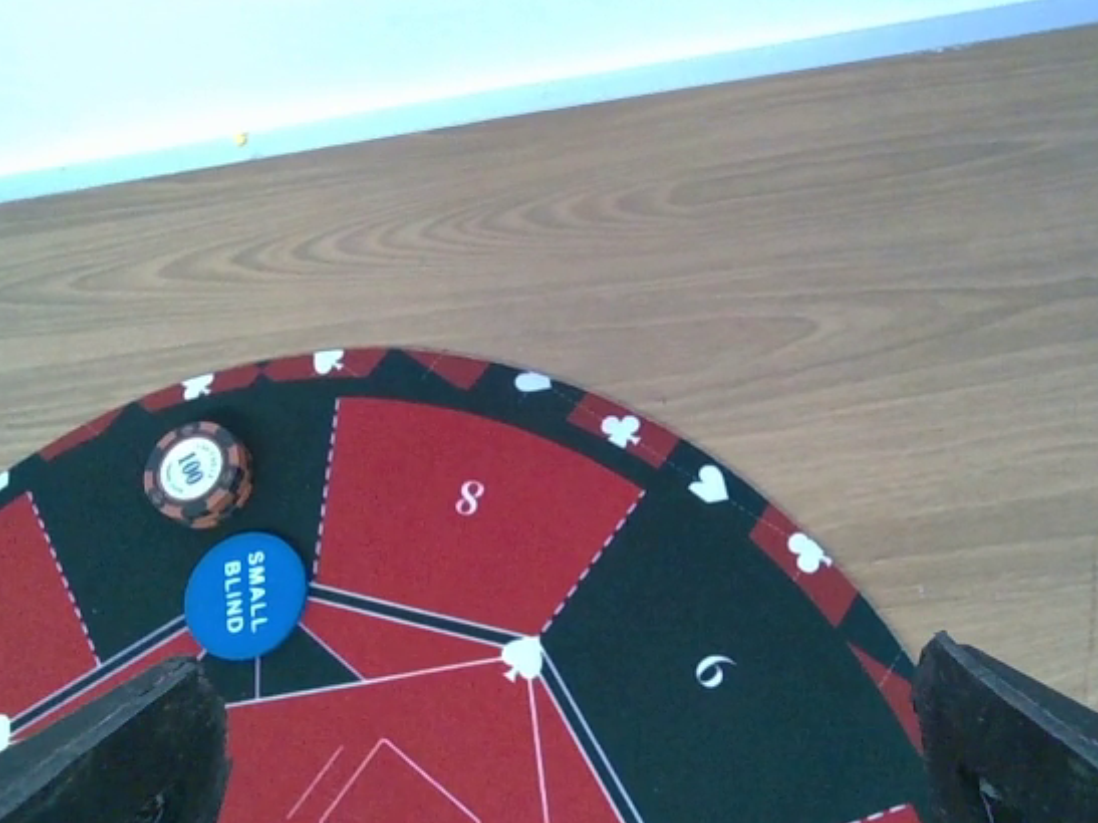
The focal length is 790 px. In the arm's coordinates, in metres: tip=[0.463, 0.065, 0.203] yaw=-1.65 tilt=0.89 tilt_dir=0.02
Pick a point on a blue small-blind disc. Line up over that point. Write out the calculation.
Blue small-blind disc: pixel (247, 589)
Spot straight below the gripper: (638, 751)
Gap right in the picture ≈ -0.146 m
Gap up in the picture ≈ 0.059 m
Picture right, in the arm's axes = (cos(yaw), sin(yaw)) = (cos(-1.65), sin(-1.65)) = (-0.079, -0.997)
Picture up, in the arm's axes = (-sin(yaw), cos(yaw)) = (0.997, -0.079)
Move = gap right × picture right + gap up × picture up = -0.146 × (-0.079, -0.997) + 0.059 × (0.997, -0.079) = (0.070, 0.141) m
Goal = tip + move = (0.463, 0.065) + (0.070, 0.141) = (0.533, 0.206) m
Distance to move = √(0.070² + 0.141²) = 0.157 m
Lined up already (within 0.02 m)? 0.157 ≥ 0.02, so no
